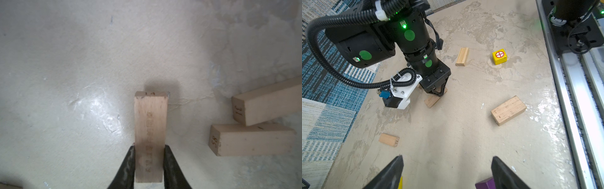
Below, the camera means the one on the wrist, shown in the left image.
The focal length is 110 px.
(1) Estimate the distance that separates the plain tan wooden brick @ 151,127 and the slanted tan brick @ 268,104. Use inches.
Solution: 4.1 inches
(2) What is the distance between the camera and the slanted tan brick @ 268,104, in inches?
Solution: 3.7 inches
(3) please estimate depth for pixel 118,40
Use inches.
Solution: 3.6 inches
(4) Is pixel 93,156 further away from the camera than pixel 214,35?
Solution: Yes
